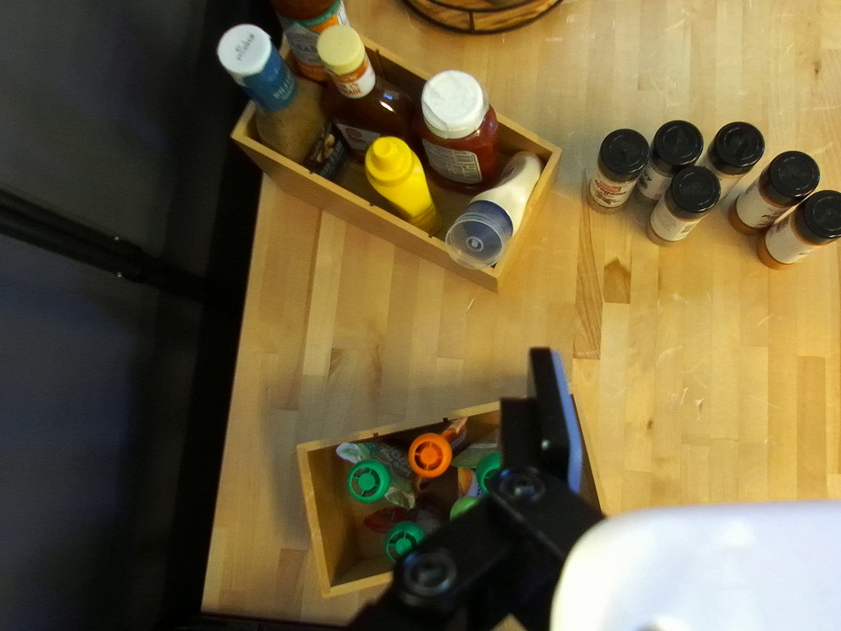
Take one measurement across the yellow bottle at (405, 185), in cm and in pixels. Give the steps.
True span ~ 4.0 cm
Edges: (388, 200), (423, 171)
Span in pixels = sqrt((423 - 388)**2 + (200 - 171)**2) = 45 px
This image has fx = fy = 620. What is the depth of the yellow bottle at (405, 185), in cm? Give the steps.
Distance = focal length * true span / span in pixels = 620 * 4.0 / 45 = 55.1 cm
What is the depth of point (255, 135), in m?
0.565
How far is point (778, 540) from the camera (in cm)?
7.6
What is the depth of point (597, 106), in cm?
67.7
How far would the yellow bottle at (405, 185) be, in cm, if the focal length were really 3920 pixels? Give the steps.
Distance = focal length * true span / span in pixels = 3920 * 4.0 / 45 = 348.4 cm
